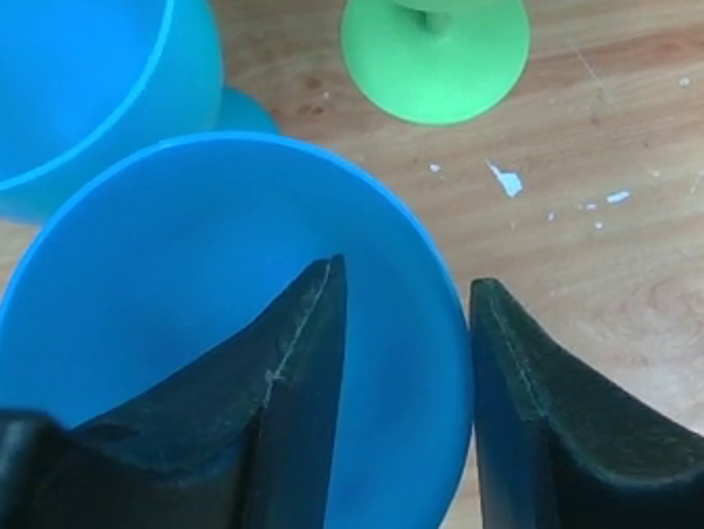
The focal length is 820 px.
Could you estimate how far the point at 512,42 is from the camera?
31.1cm

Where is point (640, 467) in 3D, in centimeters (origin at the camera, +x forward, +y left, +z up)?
(6.7, -2.4, -1.7)

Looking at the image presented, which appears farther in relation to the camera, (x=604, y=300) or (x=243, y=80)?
(x=243, y=80)

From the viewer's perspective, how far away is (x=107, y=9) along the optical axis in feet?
0.756

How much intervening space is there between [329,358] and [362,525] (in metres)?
0.038

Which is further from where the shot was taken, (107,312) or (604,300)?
(604,300)

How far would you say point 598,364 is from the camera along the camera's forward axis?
0.296 metres

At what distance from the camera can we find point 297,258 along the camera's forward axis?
191mm

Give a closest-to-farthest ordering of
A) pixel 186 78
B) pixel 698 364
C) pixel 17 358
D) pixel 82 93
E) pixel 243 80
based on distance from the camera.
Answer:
pixel 17 358 → pixel 186 78 → pixel 82 93 → pixel 698 364 → pixel 243 80

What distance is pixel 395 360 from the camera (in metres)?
0.170

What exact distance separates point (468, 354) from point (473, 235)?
166 mm

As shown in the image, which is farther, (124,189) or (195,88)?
(195,88)

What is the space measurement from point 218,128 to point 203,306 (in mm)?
139

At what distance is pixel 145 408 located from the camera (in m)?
0.086

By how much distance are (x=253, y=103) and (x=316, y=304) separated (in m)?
0.206

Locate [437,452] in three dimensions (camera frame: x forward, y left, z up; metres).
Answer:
(0.146, -0.015, -0.033)

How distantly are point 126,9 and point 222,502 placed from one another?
0.197 m

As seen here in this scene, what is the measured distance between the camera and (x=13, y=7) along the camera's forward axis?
0.217 meters

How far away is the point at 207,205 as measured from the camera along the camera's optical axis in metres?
0.172

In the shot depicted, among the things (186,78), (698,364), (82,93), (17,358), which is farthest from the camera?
(698,364)

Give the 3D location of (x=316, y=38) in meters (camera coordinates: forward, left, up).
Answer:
(0.320, 0.014, 0.090)

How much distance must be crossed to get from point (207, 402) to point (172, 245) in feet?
0.306

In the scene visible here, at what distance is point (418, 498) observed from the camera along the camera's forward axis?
14.5 cm
